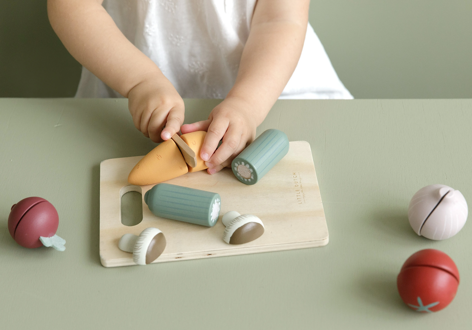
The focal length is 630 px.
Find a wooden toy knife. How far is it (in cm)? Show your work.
Position in the image: (185, 151)
Edge pixels: (174, 134), (196, 165)
Size in pixels = √((196 - 174)² + (165 - 134)²) = 38 px
True size ≈ 3.7 cm
Depth = focal length × true size / size in pixels = 630 × 3.7 / 38 = 61.3 cm
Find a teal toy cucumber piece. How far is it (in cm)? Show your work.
Position in the image: (184, 204)
Edge pixels: (144, 196), (219, 210)
Size in pixels = √((219 - 144)² + (210 - 196)²) = 76 px
True size ≈ 6.8 cm
Depth = focal length × true size / size in pixels = 630 × 6.8 / 76 = 56.4 cm
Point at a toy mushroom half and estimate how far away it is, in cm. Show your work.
Position in the image: (144, 245)
Edge pixels: (118, 247), (165, 243)
Size in pixels = √((165 - 118)² + (247 - 243)²) = 47 px
True size ≈ 4.1 cm
Depth = focal length × true size / size in pixels = 630 × 4.1 / 47 = 55.0 cm
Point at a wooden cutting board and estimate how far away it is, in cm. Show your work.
Position in the image: (260, 199)
Edge pixels: (101, 220), (320, 203)
Size in pixels = √((320 - 101)² + (220 - 203)²) = 220 px
True size ≈ 20.4 cm
Depth = focal length × true size / size in pixels = 630 × 20.4 / 220 = 58.4 cm
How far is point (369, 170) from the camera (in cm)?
62.5
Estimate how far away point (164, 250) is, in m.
0.558
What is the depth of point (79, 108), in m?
0.723
